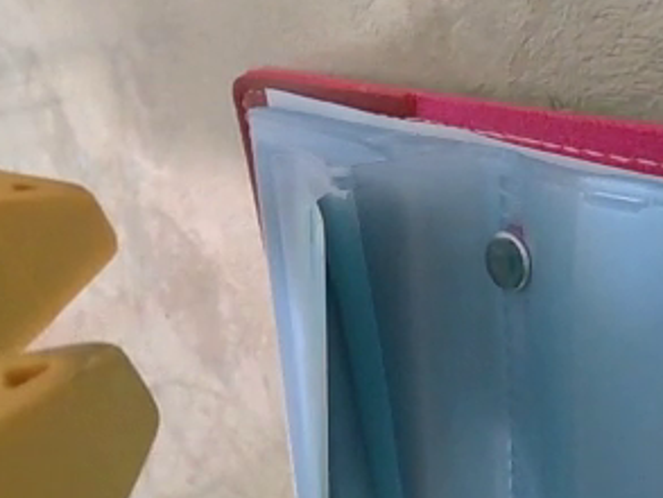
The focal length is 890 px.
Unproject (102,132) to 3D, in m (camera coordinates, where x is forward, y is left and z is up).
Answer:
(0.258, 0.066, 0.033)

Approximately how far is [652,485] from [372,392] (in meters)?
0.05

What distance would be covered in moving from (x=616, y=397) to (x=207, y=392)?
16.8cm

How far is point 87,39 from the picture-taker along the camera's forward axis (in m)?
0.24

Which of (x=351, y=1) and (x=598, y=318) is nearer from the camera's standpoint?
(x=598, y=318)

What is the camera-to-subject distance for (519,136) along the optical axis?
98mm

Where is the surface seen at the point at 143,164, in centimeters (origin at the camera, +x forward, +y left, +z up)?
(23.5, 4.9, 2.2)

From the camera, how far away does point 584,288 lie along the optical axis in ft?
0.30

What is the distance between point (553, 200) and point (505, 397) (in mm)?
30

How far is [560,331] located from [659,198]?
0.02 metres

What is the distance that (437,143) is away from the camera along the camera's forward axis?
0.366ft

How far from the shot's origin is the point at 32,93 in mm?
323

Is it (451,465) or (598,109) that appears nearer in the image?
(598,109)

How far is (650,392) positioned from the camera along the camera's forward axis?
87mm

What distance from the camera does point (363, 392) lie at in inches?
5.28

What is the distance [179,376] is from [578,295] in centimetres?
19.1

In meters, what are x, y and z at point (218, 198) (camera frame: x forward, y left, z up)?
(0.195, 0.025, 0.011)

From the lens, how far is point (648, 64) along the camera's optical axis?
8.7cm

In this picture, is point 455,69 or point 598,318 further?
point 455,69

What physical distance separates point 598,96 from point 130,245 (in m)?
0.20

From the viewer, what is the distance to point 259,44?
0.16m
